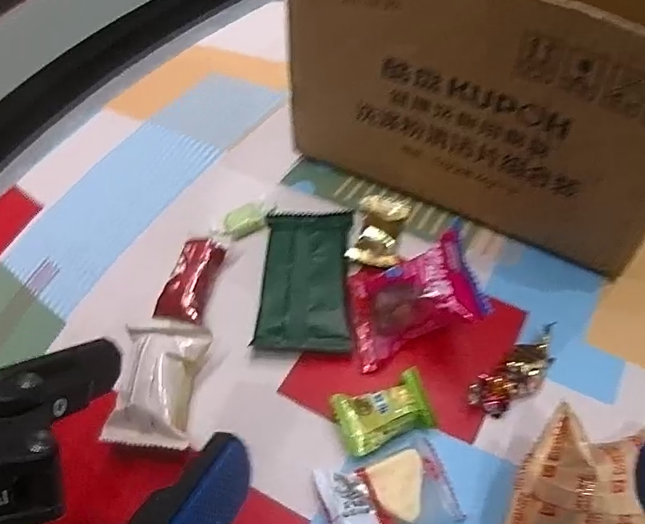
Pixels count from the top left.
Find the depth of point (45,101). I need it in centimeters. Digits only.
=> 119.2
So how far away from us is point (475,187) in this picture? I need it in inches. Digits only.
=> 10.7
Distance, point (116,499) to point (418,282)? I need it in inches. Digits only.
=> 7.3
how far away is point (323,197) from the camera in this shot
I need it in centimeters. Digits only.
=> 32.2
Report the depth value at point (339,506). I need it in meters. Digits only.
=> 0.189
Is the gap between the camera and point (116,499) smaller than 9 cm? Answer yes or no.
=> no
